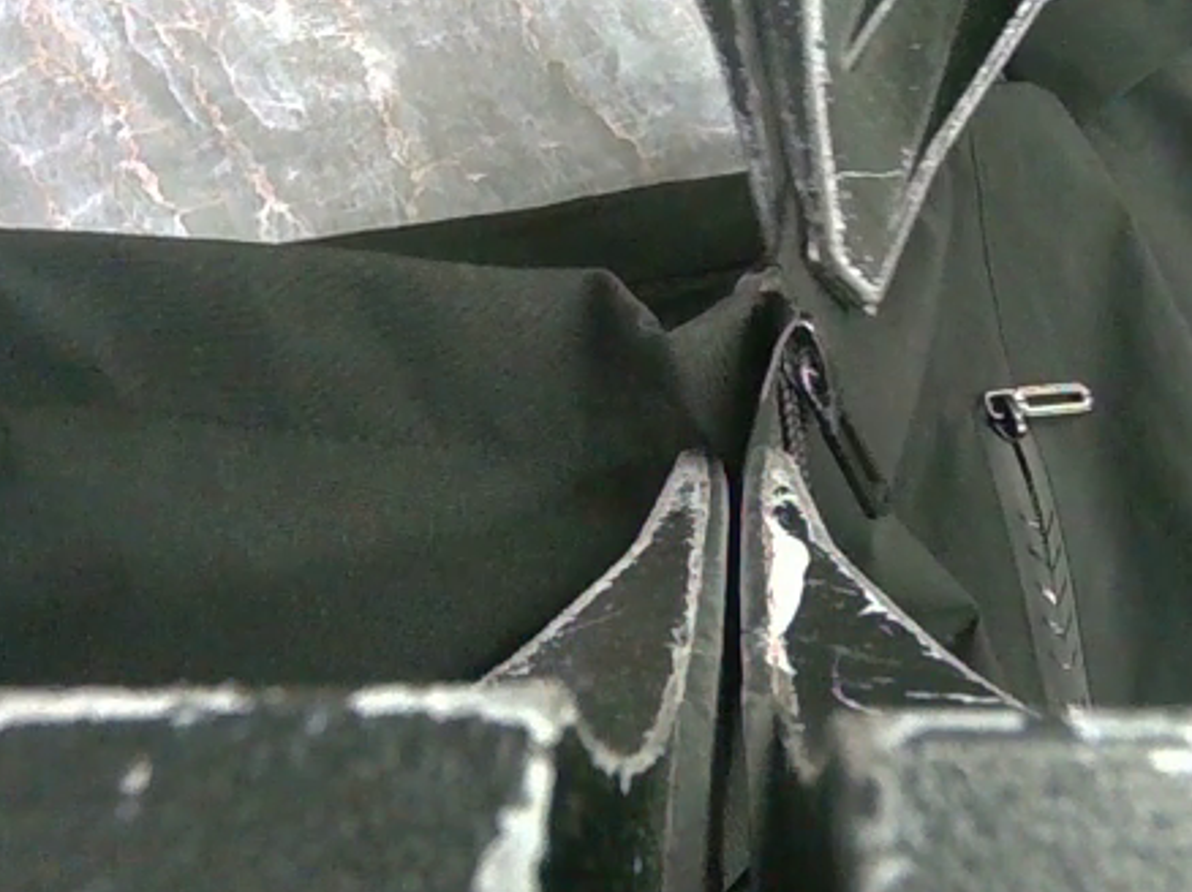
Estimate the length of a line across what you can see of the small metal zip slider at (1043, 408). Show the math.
Real size ≈ 2.9 cm
Opposite edges: (985, 415), (1093, 403)
Size in the image = √((1093 − 985)² + (415 − 403)²) = 109 px
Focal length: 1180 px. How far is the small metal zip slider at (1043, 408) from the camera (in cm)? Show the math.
Distance from the camera = focal length × real size ÷ size in the image = 1180 × 2.9 ÷ 109 = 31.4 cm
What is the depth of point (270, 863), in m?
0.031
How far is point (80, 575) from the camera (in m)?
0.227
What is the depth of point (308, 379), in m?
0.252
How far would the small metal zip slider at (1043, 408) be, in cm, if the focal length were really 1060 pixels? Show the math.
Distance from the camera = focal length × real size ÷ size in the image = 1060 × 2.9 ÷ 109 = 28.2 cm
